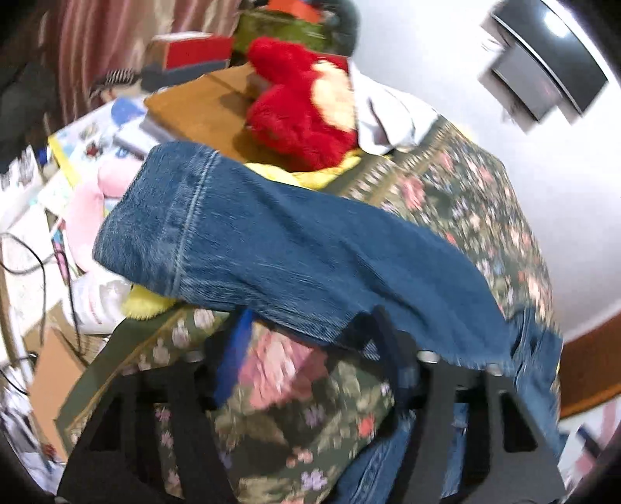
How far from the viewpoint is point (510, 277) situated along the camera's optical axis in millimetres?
320

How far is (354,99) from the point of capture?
343 millimetres

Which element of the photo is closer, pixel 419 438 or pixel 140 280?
pixel 419 438

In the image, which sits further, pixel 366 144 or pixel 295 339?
pixel 366 144

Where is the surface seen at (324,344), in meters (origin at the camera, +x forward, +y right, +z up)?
(0.134, 0.008, -0.056)

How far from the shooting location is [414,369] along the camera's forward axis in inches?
2.62

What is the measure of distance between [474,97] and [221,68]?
4.259ft

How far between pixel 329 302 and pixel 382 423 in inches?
4.78

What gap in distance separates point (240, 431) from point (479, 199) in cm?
61.1

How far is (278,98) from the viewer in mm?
266

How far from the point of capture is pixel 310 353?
130mm

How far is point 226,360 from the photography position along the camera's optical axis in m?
0.075

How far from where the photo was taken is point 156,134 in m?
0.318

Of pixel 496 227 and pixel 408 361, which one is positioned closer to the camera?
pixel 408 361

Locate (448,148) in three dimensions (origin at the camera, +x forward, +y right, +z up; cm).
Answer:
(46.3, 32.9, 24.2)

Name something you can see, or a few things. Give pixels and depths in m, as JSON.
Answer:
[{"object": "red plush toy", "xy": [299, 112], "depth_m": 0.283}]

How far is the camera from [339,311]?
0.412ft

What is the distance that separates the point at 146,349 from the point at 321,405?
0.364 ft
